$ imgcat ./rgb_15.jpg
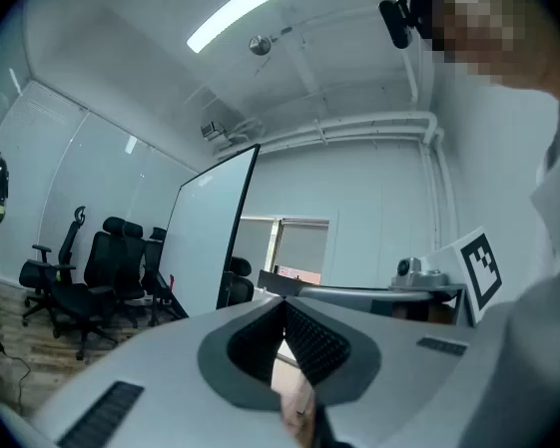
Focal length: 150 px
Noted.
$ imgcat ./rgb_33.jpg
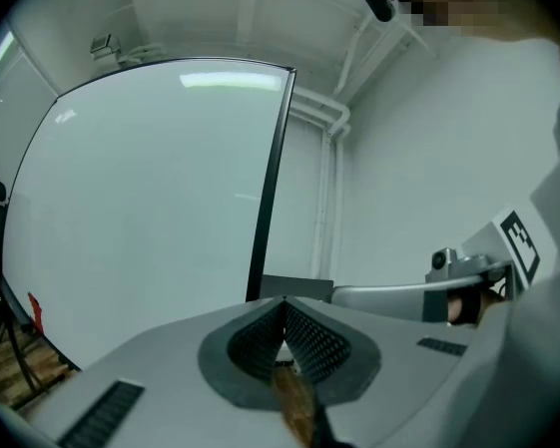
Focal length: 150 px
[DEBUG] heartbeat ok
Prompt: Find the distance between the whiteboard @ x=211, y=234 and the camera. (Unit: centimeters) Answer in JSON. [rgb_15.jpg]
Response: {"estimate_cm": 66}

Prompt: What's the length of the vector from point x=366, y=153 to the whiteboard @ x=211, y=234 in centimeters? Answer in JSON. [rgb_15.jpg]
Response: {"estimate_cm": 198}

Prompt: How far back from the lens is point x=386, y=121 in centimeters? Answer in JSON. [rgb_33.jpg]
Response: {"estimate_cm": 125}

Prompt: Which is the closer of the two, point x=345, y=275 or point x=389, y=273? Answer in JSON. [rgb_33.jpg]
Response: {"estimate": "point x=389, y=273"}

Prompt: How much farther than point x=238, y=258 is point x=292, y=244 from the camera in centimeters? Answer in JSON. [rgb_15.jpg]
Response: {"estimate_cm": 84}

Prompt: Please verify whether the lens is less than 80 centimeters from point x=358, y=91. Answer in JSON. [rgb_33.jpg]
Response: {"estimate": false}

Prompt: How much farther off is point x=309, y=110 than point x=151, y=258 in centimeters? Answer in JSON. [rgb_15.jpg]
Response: {"estimate_cm": 46}

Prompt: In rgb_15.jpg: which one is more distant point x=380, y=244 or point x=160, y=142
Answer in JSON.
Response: {"estimate": "point x=160, y=142"}

